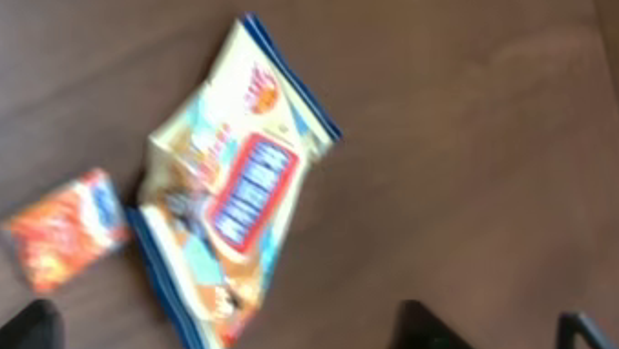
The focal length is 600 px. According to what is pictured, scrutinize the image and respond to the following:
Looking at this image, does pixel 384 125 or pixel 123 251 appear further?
pixel 384 125

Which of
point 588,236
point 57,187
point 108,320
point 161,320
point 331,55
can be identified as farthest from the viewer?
point 588,236

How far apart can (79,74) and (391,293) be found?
35.3 cm

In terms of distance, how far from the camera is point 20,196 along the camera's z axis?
36.6 centimetres

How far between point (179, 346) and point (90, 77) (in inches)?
8.19

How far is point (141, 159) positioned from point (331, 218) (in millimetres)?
188

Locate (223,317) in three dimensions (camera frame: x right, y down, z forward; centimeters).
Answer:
(-5.8, 9.5, 40.0)

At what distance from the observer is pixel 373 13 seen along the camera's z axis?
1.879ft

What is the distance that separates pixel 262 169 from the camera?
1.442 feet

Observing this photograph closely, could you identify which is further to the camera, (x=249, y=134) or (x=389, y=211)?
(x=389, y=211)

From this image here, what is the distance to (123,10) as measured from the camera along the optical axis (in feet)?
1.34

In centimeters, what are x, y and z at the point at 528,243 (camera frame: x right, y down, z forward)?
(24.5, 7.7, 73.1)

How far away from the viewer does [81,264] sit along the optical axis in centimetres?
36.9

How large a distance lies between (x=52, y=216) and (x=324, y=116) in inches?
9.28

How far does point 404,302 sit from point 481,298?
0.387ft

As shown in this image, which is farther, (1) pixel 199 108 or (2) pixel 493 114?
(2) pixel 493 114

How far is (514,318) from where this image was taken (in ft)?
2.33

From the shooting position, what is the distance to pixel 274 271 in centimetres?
49.9

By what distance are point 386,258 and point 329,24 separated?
0.22 m

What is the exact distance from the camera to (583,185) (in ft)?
2.66

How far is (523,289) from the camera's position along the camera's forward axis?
721 millimetres

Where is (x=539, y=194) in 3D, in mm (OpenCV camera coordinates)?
(265, 21, 747)

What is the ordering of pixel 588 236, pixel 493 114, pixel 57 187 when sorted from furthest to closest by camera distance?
pixel 588 236, pixel 493 114, pixel 57 187
